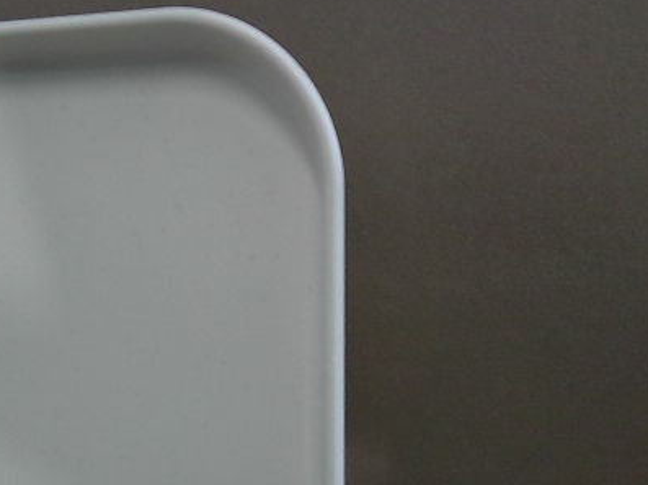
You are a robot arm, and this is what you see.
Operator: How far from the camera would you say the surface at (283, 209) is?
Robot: 17.7 cm
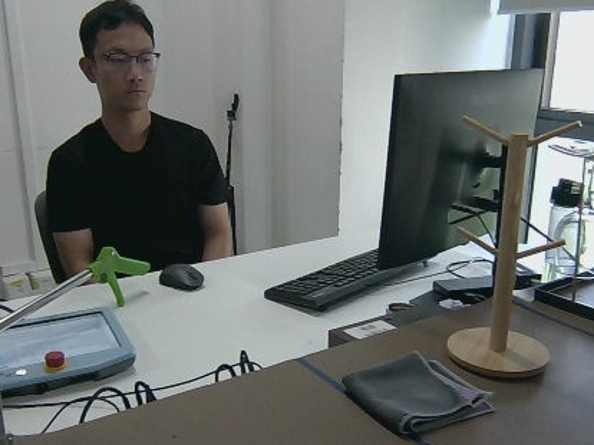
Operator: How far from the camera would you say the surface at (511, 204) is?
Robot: 82.0 cm
